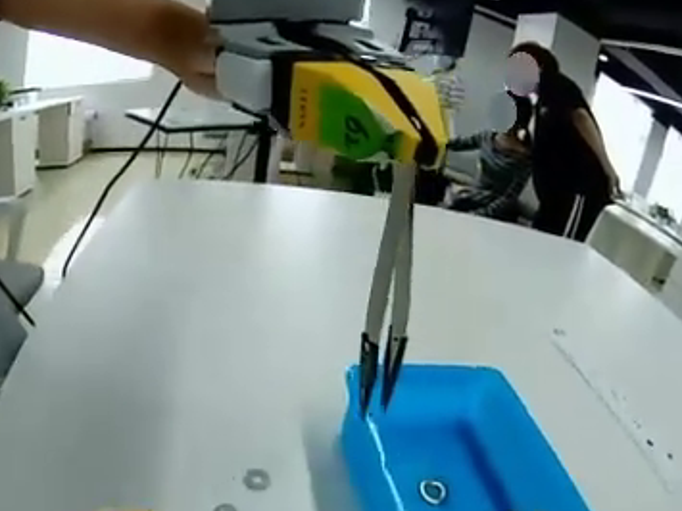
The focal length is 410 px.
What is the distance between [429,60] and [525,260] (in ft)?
4.904

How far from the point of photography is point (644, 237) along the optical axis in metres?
2.567

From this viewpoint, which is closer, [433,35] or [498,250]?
[498,250]

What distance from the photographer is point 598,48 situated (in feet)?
11.091

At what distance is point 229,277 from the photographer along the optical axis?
434 mm

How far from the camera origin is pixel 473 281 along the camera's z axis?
1.872ft

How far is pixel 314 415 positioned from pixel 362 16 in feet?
0.851

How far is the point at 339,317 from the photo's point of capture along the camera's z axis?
0.403 meters

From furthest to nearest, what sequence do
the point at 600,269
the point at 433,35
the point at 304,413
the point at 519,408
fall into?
the point at 433,35, the point at 600,269, the point at 304,413, the point at 519,408

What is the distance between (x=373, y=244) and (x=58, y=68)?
474.6cm

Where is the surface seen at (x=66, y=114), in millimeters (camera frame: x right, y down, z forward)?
(-2637, -1554, 3188)

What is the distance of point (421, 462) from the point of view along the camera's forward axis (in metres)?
0.246

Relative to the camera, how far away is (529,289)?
1.962ft

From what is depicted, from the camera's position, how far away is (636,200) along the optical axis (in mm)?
4485

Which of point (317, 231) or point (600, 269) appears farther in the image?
point (600, 269)

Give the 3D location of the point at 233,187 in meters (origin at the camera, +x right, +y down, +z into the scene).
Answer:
(-0.204, -0.137, 0.760)

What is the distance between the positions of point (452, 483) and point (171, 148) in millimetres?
4388

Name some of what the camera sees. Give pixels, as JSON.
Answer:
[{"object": "tweezers", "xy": [383, 298]}]
